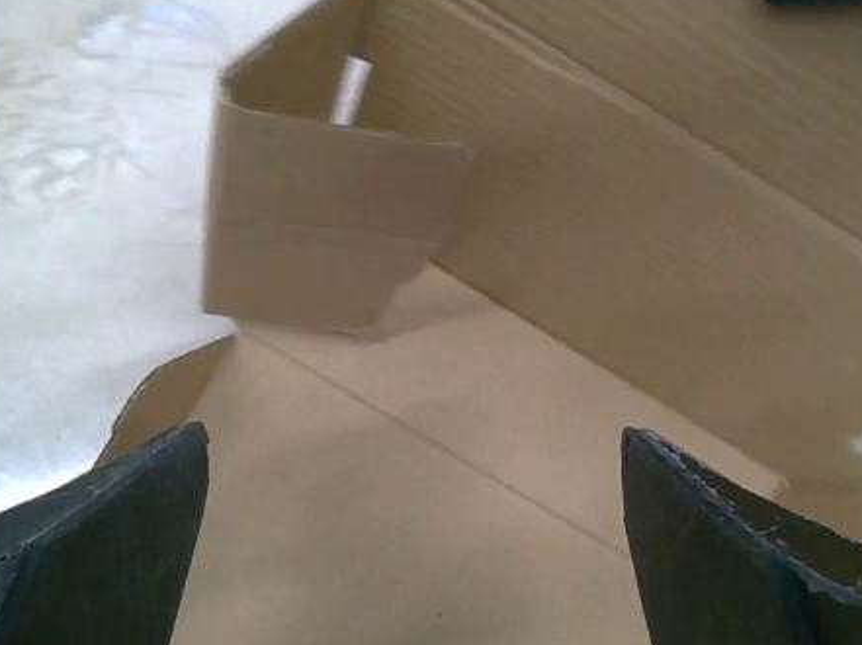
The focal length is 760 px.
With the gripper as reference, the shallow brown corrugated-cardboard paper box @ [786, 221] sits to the right.
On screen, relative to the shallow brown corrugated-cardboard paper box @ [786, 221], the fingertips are lower.
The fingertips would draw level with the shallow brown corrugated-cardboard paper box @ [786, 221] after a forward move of 4.9 centimetres.
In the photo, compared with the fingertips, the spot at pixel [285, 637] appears lower.
